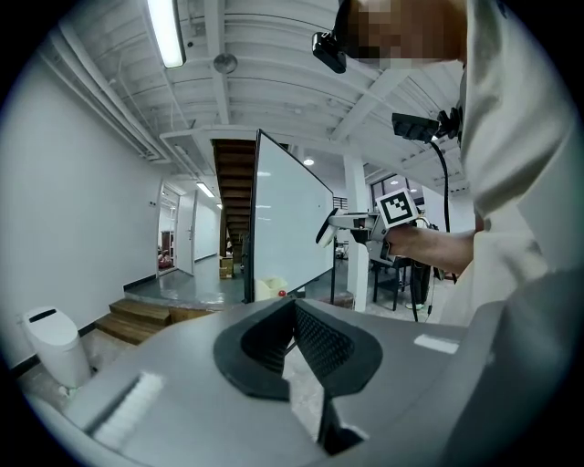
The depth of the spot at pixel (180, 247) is 2.92 m.
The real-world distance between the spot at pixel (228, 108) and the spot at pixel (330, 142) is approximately 1.55 m.
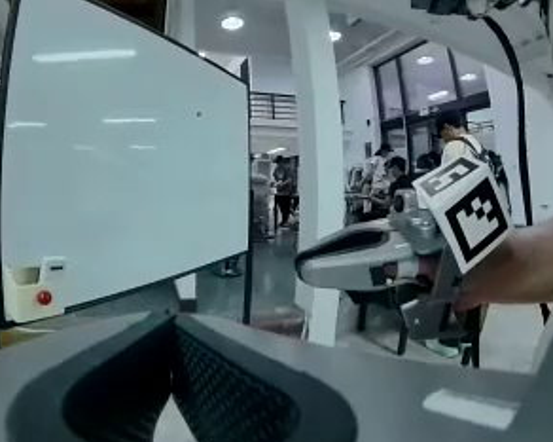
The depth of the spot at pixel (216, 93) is 1.17 m.
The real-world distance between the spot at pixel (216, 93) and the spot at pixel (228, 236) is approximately 0.65 m.
